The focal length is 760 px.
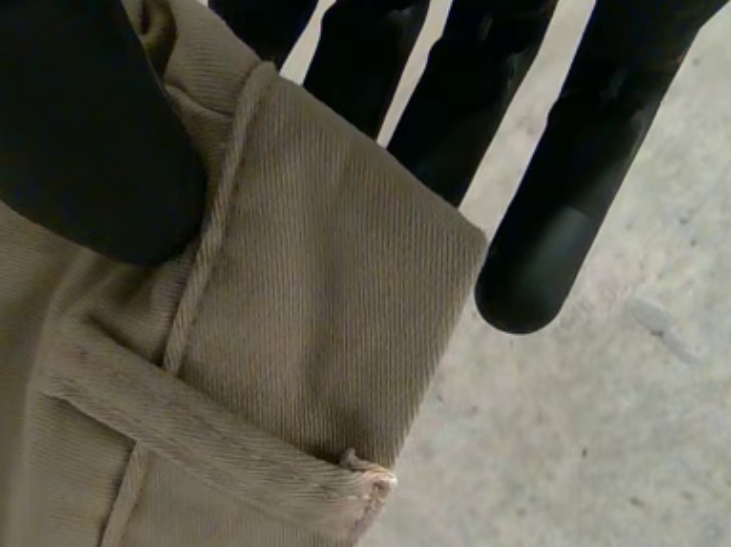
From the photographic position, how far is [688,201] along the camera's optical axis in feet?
2.266

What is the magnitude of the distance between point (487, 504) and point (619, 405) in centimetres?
14.3

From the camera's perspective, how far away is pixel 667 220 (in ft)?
2.265

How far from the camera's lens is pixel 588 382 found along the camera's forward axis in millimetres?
677

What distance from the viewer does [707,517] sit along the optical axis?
0.648 m

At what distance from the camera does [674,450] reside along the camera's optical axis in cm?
65.9

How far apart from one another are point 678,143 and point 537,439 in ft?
0.951

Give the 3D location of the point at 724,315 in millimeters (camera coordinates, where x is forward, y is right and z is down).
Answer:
(672, 304, 37)

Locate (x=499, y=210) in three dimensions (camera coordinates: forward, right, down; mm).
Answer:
(709, 120, -57)

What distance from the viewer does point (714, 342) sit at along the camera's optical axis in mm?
670

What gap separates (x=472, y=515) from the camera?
0.671 metres

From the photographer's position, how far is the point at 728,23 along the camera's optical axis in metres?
0.709

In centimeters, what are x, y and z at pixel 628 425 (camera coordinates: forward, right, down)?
(66.7, 22.5, 13.2)

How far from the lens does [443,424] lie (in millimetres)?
687
